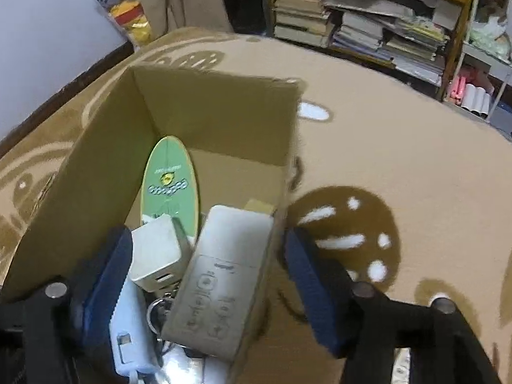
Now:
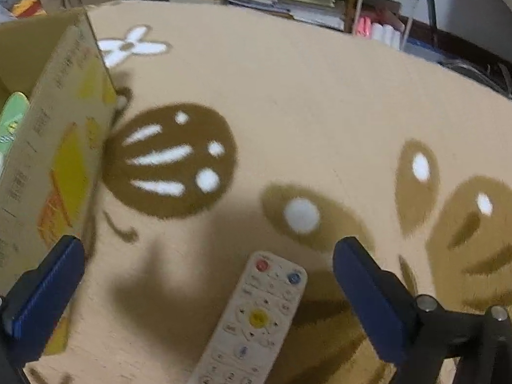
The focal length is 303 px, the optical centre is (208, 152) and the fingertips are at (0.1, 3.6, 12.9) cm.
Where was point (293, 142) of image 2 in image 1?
[441, 241]
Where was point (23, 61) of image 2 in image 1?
[188, 109]
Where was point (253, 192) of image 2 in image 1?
[411, 287]
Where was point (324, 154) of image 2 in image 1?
[461, 253]
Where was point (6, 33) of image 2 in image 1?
[175, 77]
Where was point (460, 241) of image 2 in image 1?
out of view
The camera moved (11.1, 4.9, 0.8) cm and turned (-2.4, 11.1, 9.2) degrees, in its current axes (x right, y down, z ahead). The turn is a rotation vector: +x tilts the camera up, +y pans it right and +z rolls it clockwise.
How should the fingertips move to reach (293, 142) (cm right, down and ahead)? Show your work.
Match in image 1: (441, 241)
Lens distortion: too large to triangulate
Depth ≈ 24.4 cm
Right of the camera ≈ 7.1 cm
Down from the camera ≈ -0.8 cm
Offset = (right, down, depth) − fingertips = (7.1, -0.8, 24.4) − (0.1, 3.6, 12.9) = (7.0, -4.4, 11.5) cm
Would the fingertips close on that exact spot? no
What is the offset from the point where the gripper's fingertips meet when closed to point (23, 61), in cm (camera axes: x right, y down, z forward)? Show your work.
Match in image 1: (188, 109)
Lens distortion: too large to triangulate
Depth ≈ 24.6 cm
Right of the camera ≈ -18.1 cm
Down from the camera ≈ -8.9 cm
Offset = (right, down, depth) − fingertips = (-18.1, -8.9, 24.6) − (0.1, 3.6, 12.9) = (-18.2, -12.5, 11.7) cm
Would the fingertips close on that exact spot? no
